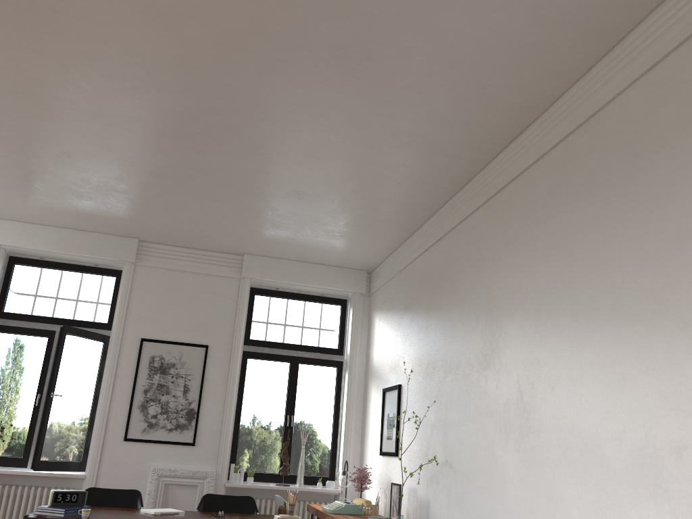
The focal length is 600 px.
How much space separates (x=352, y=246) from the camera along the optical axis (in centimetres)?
793

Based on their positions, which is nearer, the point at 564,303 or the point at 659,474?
the point at 659,474

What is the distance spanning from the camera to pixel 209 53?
4.22m

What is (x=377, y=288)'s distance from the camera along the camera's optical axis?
28.0ft

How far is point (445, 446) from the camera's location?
5.62m

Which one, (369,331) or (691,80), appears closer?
(691,80)

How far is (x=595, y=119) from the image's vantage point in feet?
13.1

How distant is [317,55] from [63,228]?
17.4 ft

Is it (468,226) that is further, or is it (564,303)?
(468,226)

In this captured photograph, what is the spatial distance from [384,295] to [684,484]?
5525mm

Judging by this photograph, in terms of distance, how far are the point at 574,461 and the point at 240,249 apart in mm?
5654

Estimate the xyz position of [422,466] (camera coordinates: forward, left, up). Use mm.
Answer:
(5601, -711, -1814)

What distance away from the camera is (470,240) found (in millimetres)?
5703

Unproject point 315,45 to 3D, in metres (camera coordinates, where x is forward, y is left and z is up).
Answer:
(4.05, 0.20, 1.53)

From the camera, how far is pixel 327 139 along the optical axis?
5257mm

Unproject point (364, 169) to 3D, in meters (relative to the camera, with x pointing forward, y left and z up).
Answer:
(5.75, -0.18, 0.99)

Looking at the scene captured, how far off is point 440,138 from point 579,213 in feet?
4.98

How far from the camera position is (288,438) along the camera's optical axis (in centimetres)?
819

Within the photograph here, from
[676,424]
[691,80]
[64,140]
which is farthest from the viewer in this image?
[64,140]

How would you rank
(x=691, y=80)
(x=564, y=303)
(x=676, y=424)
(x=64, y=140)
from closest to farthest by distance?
(x=676, y=424) → (x=691, y=80) → (x=564, y=303) → (x=64, y=140)

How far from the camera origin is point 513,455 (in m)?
4.42

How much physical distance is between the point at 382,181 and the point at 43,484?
5761 mm

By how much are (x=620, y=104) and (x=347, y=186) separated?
295 centimetres
